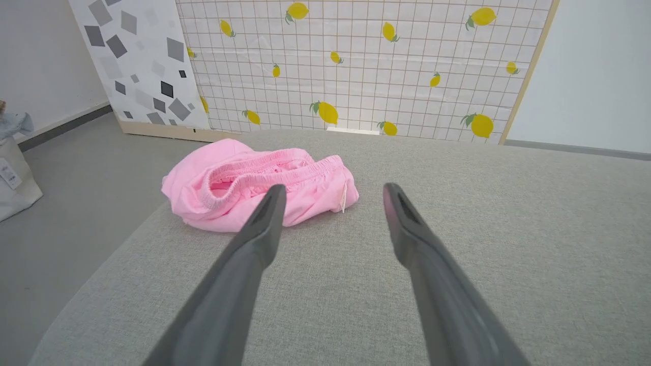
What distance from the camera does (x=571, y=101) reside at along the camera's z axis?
957mm

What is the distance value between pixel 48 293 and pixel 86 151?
90.3 cm

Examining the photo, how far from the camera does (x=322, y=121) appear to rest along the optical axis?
1.070 m

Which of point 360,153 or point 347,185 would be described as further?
point 360,153

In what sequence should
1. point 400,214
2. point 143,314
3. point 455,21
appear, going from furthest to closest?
point 455,21 → point 143,314 → point 400,214

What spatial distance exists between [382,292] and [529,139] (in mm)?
1228

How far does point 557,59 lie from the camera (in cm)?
88.9

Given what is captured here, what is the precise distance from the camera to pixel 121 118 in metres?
1.299

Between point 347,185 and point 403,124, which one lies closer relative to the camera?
point 347,185

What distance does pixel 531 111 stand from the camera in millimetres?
1011

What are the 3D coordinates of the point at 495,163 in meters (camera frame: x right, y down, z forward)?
(0.285, -0.017, 0.409)

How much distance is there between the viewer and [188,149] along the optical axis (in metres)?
1.243

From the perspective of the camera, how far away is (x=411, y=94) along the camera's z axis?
92.7cm

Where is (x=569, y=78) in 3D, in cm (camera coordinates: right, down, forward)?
(94.5, -36.6, 91.3)

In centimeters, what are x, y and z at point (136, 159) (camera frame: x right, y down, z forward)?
(-88.6, -6.5, 117.0)

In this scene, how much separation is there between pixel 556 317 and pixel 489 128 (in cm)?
88.2

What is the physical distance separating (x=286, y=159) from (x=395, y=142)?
248mm

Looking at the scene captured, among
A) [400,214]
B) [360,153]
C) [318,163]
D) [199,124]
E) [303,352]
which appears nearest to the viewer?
[400,214]

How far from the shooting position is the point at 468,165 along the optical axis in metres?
0.403

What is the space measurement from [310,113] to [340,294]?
0.903 meters

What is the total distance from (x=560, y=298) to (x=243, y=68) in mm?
1094

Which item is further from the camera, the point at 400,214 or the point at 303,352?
the point at 303,352

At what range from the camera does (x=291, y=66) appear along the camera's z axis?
964mm
